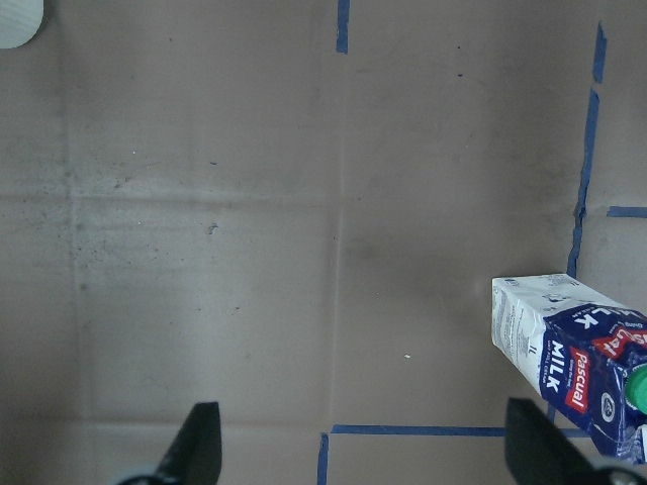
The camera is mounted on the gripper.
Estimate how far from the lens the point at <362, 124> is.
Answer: Approximately 43.1cm
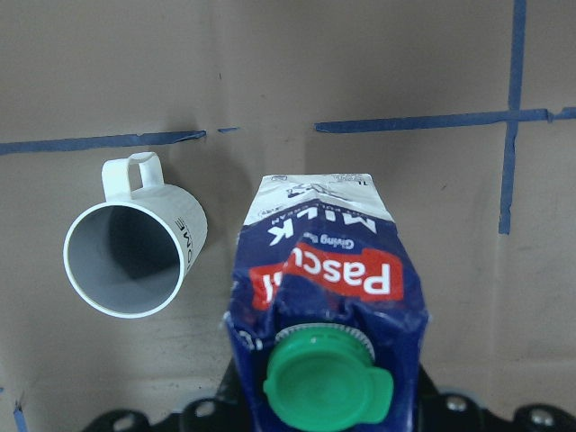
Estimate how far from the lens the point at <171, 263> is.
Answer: Approximately 37.8cm
